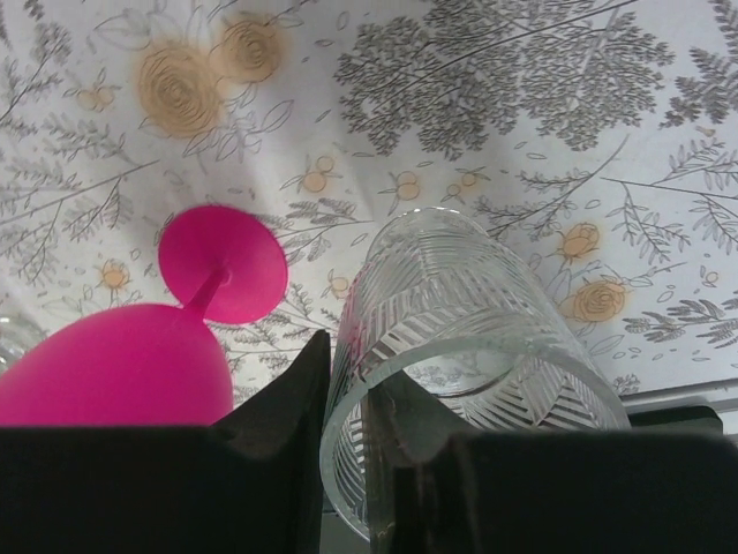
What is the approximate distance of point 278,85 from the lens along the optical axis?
0.768 feet

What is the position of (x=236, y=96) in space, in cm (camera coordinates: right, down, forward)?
(-6.3, -8.7, 23.7)

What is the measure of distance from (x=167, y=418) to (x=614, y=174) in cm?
22.4

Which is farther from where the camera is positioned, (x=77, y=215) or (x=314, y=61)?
(x=77, y=215)

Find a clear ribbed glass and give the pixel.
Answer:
(457, 300)

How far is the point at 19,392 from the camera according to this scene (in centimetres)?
12.9

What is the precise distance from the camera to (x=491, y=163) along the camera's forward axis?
245 millimetres

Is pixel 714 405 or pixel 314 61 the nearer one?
pixel 314 61

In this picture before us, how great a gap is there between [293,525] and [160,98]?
0.768ft

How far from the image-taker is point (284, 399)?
9.3cm

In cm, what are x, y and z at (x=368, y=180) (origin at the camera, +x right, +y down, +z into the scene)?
(-0.1, -4.9, 25.3)

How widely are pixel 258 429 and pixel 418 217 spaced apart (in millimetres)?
191

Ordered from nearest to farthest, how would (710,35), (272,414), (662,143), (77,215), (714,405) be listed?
(272,414) < (710,35) < (662,143) < (77,215) < (714,405)

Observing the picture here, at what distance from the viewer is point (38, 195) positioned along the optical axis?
10.50 inches

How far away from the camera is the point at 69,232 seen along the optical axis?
27.6 cm

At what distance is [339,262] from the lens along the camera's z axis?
27.5 centimetres

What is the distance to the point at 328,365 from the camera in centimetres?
12.3

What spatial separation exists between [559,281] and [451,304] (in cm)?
17.9
